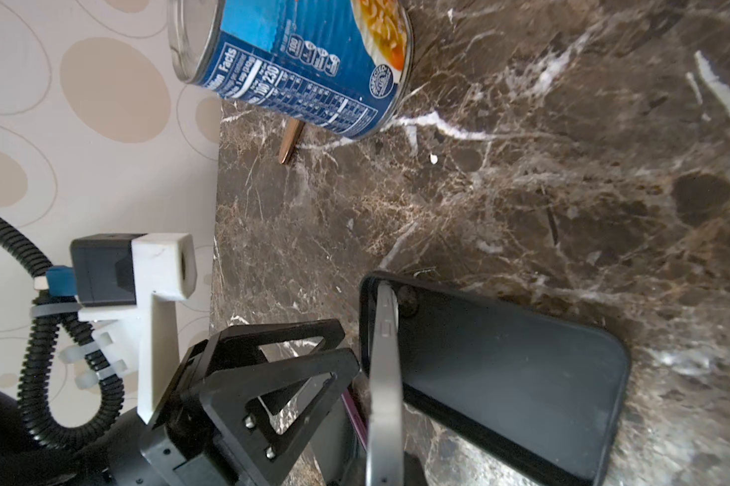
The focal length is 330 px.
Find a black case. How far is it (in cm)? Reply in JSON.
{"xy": [520, 377], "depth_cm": 16.4}
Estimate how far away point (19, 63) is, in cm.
34.6
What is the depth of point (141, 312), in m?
0.16
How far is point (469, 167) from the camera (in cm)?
18.1
